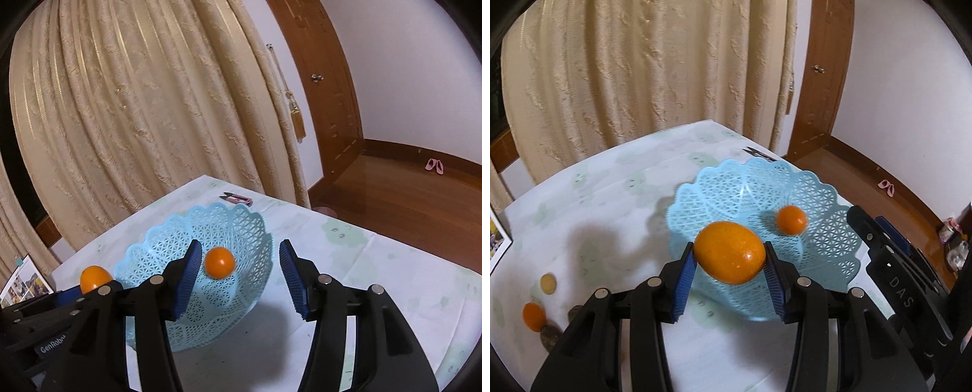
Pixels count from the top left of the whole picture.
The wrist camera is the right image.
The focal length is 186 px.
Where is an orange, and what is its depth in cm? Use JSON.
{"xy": [730, 251], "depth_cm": 10.3}
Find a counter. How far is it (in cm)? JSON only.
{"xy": [610, 187], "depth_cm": 29.9}
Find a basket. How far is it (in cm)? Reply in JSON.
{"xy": [830, 238], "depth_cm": 21.3}
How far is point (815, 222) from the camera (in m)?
0.242
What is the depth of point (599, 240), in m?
0.221
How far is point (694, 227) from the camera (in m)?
0.216
